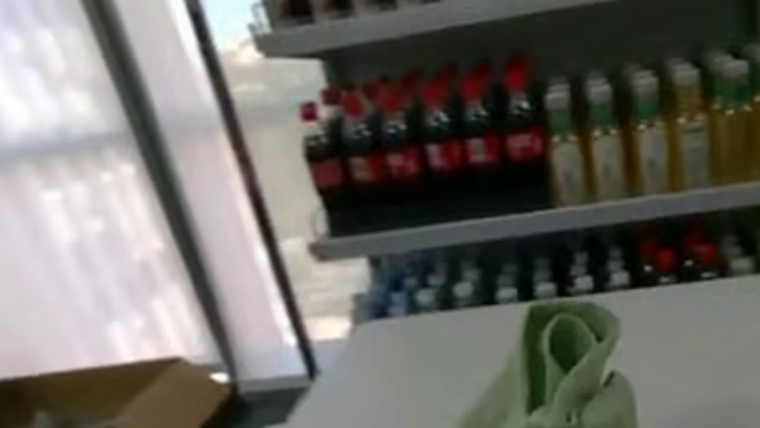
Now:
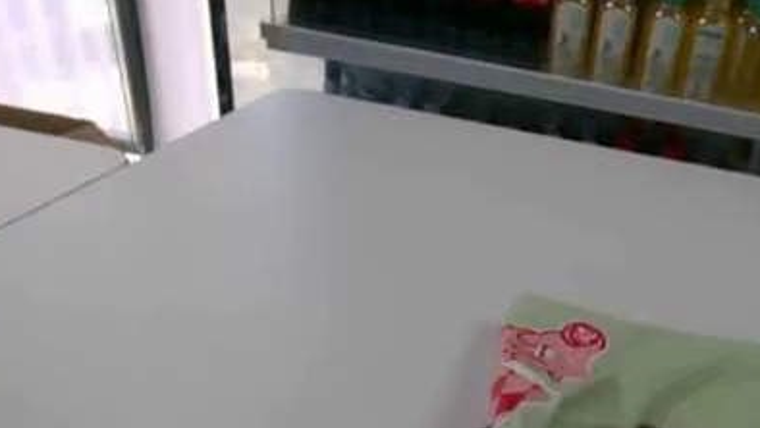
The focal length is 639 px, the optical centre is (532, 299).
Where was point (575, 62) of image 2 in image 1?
[581, 191]
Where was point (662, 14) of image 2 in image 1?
[645, 127]
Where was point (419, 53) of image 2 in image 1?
[445, 227]
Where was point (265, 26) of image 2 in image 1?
[311, 246]
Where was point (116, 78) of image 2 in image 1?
[191, 314]
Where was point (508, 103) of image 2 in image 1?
[532, 236]
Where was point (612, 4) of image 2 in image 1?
[599, 133]
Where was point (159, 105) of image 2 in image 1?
[231, 325]
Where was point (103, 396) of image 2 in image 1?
out of view
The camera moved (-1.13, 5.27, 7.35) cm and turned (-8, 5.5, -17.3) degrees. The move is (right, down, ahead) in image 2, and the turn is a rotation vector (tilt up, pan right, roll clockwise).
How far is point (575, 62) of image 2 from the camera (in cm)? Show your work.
Match in image 1: (581, 191)
Lens distortion: small
With the camera's turn undone = (581, 191) rotated by (8, -5.5, 17.3) degrees = (565, 110)
Parallax in y = 110 − 62 = 48 px
Pixels from centre = 110 − 299 = -189 px
Depth = (focal length × move down − pixels from centre × move ahead) ÷ parallax = (639 × 5.27 − (-189) × 7.35) ÷ 48 = (3367.53 − (-1389.15)) ÷ 48 = 4756.68 ÷ 48 = 99.1 cm
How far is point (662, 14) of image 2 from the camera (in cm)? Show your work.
Match in image 1: (645, 127)
Lens distortion: small
With the camera's turn undone = (645, 127) rotated by (8, -5.5, 17.3) degrees = (648, 66)
Parallax in y = 66 − 14 = 52 px
Pixels from centre = 66 − 299 = -233 px
Depth = (focal length × move down − pixels from centre × move ahead) ÷ parallax = (639 × 5.27 − (-233) × 7.35) ÷ 52 = (3367.53 − (-1712.55)) ÷ 52 = 5080.08 ÷ 52 = 97.7 cm
